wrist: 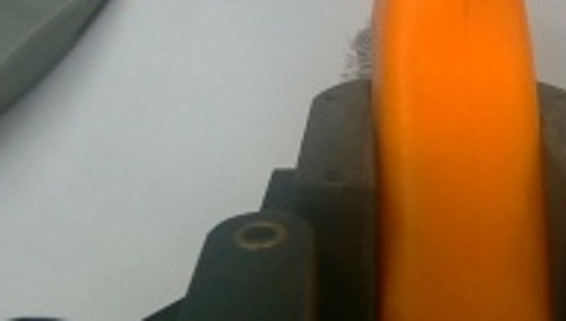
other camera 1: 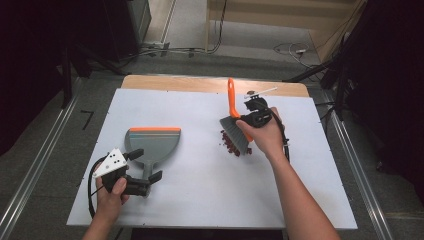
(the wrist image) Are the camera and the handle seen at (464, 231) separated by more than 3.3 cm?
Yes.
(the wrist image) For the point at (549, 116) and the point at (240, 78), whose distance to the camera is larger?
point at (240, 78)
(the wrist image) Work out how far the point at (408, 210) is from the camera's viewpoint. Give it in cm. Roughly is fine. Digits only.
8
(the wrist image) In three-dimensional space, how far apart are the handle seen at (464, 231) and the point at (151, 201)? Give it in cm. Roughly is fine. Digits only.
17
